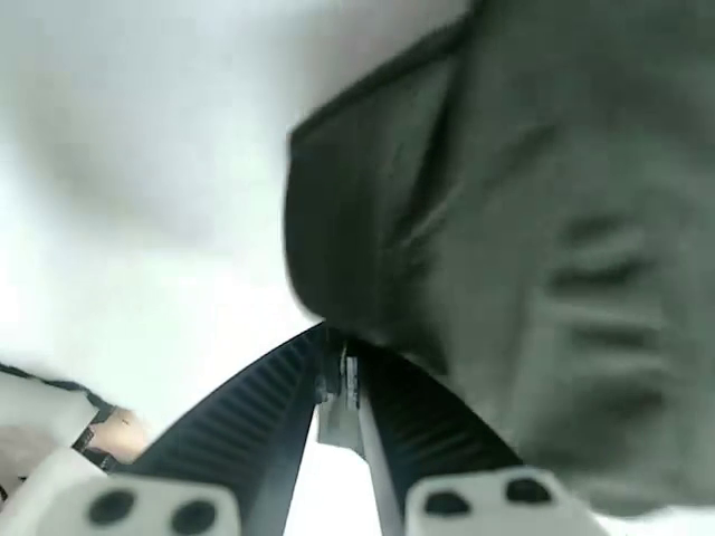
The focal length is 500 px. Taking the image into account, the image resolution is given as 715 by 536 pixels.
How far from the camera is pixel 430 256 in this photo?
116 millimetres

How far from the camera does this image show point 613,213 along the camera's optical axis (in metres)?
0.106

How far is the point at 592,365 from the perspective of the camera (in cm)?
12.6

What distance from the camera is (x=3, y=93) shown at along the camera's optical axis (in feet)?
0.363

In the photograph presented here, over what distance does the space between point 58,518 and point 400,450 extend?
0.053 m

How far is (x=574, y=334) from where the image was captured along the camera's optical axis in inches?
4.81

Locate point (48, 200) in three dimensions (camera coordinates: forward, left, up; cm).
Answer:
(12.4, 7.9, 1.7)

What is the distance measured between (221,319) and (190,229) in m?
0.028

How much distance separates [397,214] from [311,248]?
0.073 ft

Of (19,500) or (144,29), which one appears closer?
(144,29)

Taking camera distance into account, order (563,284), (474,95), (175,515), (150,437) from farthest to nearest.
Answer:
(150,437), (563,284), (474,95), (175,515)

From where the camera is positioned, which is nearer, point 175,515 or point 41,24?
point 175,515

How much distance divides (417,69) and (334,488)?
135 mm

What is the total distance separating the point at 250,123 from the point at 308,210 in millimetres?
22

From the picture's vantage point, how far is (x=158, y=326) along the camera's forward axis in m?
0.142

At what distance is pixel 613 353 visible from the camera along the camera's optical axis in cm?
12.3

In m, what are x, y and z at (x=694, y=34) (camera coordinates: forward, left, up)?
(0.085, -0.055, 0.040)

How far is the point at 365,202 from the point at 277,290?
1.40 inches

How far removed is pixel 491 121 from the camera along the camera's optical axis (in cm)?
9.8

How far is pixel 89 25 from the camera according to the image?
10.0 cm

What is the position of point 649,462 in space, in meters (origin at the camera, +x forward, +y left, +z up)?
(0.134, -0.074, -0.051)

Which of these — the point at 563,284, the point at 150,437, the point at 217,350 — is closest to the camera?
the point at 563,284
